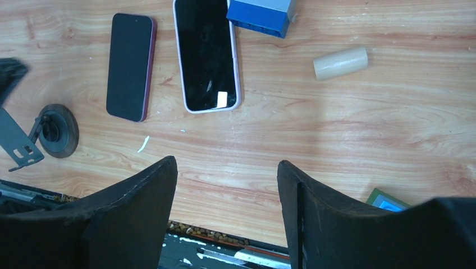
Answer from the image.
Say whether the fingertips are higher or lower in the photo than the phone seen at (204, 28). In the photo, the fingertips appear lower than the phone seen at (204, 28).
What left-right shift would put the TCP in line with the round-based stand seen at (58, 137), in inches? It's 11.4 inches left.
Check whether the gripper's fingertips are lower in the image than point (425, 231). No.
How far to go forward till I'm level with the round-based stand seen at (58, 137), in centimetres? 16.7 centimetres ahead.
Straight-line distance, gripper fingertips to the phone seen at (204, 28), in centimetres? roughly 20.9 centimetres
